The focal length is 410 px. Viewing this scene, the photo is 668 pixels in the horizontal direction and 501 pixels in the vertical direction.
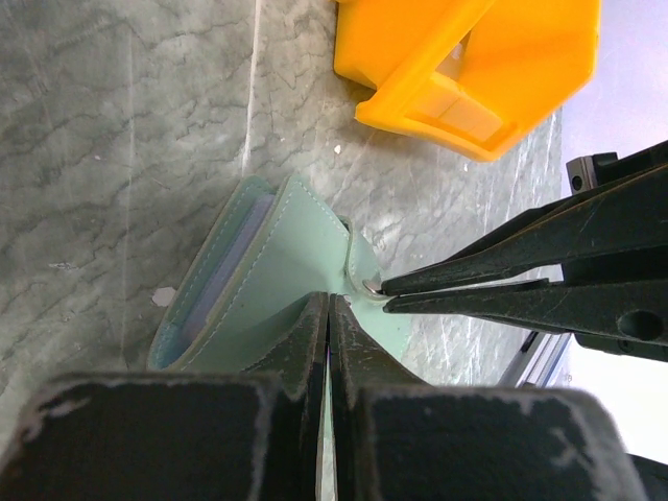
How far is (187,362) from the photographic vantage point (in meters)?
0.11

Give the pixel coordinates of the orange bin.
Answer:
(470, 63)

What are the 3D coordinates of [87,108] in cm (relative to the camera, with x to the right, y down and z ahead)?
(-6.6, -3.9, 10.8)

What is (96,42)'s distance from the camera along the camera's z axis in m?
0.11

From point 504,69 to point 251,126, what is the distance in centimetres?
15.4

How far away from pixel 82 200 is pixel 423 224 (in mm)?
183

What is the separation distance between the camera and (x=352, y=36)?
16.4cm

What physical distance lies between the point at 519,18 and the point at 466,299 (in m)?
0.17

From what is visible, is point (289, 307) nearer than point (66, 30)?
No

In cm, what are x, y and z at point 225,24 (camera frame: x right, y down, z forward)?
(-3.6, -7.7, 13.6)

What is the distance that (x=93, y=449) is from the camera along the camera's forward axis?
0.100ft

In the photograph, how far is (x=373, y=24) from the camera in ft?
0.51

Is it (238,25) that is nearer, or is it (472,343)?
(238,25)

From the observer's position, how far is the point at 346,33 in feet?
0.55

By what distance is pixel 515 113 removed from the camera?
21.7 centimetres

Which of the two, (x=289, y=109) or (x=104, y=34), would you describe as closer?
(x=104, y=34)

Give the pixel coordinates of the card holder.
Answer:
[249,282]

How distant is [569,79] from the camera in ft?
0.66

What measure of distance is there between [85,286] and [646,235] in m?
0.15
